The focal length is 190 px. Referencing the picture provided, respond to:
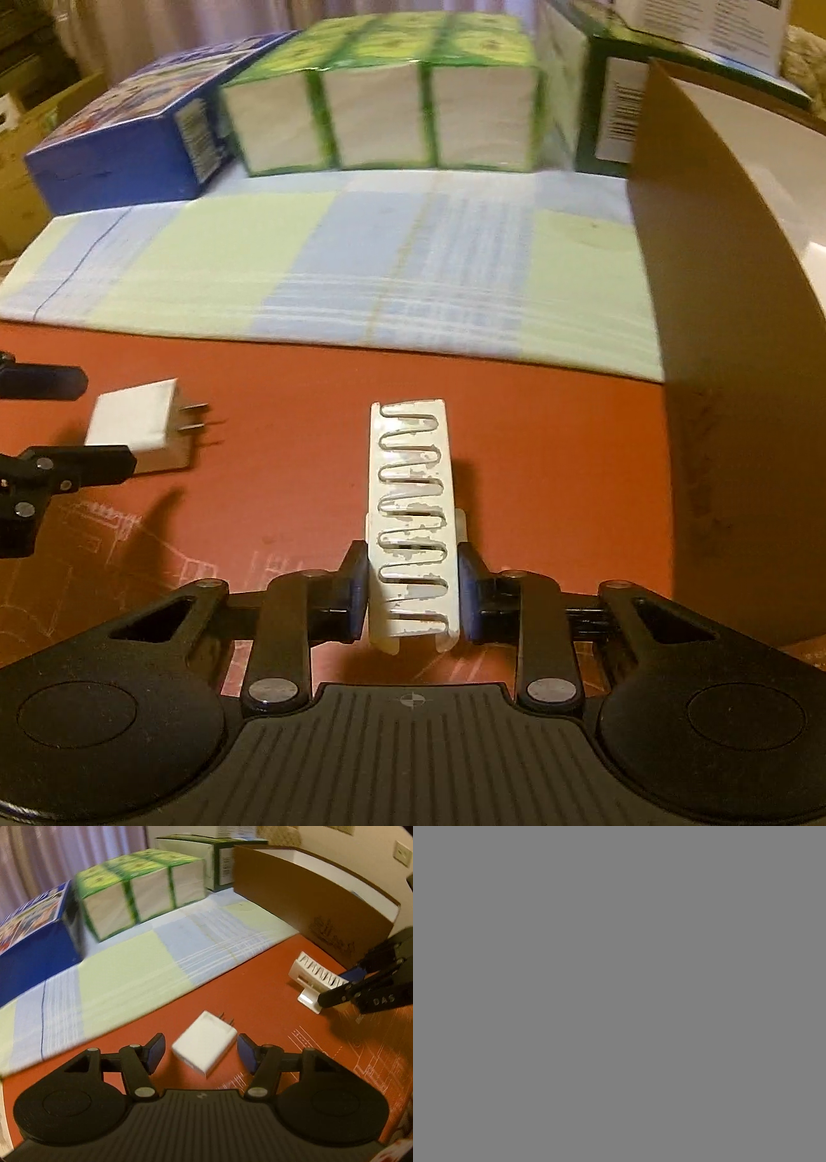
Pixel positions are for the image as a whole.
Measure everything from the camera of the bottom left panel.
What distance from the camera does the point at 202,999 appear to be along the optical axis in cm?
23.1

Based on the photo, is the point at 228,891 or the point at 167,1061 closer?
the point at 167,1061

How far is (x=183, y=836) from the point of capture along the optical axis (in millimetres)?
397

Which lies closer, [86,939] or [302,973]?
[302,973]

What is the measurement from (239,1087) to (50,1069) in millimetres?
221

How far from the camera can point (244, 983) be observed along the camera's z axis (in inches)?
9.60

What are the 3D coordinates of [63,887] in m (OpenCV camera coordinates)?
(-0.325, -0.243, 0.317)

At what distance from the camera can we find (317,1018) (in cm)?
20.5

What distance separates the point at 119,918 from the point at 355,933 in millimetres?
389

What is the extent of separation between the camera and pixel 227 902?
37.7 centimetres

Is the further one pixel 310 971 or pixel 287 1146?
pixel 310 971

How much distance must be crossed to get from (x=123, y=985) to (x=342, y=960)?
0.34 meters

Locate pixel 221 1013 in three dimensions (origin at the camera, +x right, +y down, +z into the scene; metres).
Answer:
(0.022, 0.025, 0.217)

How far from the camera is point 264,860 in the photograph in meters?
0.29

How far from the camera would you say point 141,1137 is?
0.04m

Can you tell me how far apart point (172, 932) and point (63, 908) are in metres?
0.20

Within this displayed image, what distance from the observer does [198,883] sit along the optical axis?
354 mm
